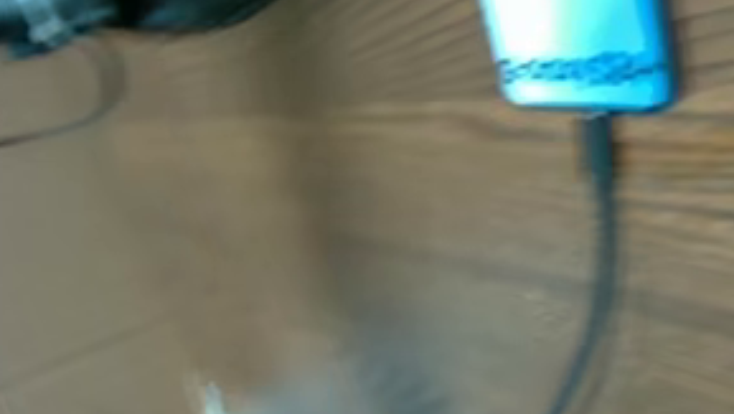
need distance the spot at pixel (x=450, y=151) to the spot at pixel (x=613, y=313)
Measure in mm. My estimate is 99 mm.
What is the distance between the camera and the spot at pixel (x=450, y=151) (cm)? Roughly 35.0 cm.
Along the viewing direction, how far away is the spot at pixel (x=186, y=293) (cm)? Around 88.9 cm.
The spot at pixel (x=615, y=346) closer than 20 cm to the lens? no
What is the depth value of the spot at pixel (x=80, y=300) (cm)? Looks like 95.3 cm.
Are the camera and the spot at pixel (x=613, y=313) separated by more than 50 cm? no
